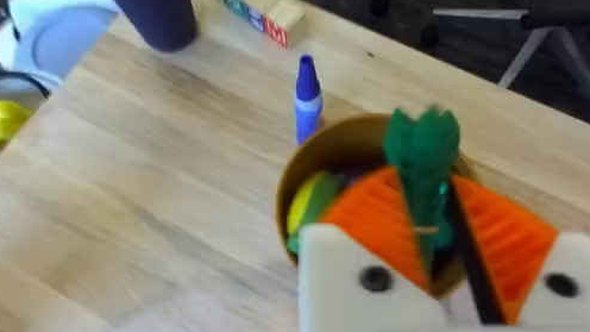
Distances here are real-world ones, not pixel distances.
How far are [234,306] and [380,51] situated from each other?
28.0 cm

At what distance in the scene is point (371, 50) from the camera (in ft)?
1.444

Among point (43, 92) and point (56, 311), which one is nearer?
point (56, 311)

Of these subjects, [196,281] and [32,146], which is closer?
[196,281]

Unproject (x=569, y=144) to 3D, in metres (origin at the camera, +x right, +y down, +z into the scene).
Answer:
(0.256, -0.020, 0.390)

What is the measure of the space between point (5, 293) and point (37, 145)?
13.2 centimetres

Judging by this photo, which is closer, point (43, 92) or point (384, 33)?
point (43, 92)

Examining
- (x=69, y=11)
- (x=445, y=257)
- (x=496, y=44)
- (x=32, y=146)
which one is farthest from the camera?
(x=496, y=44)

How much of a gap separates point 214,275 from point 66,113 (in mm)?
216

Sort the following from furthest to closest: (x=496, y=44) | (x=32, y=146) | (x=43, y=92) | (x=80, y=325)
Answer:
(x=496, y=44) → (x=43, y=92) → (x=32, y=146) → (x=80, y=325)

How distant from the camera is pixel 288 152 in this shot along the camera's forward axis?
400 mm

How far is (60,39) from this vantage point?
0.633 metres

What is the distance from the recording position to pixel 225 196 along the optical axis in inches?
15.25

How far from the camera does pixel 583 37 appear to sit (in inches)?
58.31

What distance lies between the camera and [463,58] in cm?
146.9

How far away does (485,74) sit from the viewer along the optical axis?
1442mm

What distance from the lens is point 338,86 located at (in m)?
0.427

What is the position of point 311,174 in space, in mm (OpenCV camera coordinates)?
(13, 7, 351)

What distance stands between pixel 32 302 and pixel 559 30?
1.496 m

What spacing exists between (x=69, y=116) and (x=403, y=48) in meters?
0.333

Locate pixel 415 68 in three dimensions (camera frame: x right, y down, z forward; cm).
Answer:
(12.1, -9.8, 42.9)

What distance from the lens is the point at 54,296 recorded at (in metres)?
0.362

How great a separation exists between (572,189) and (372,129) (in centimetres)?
19.8
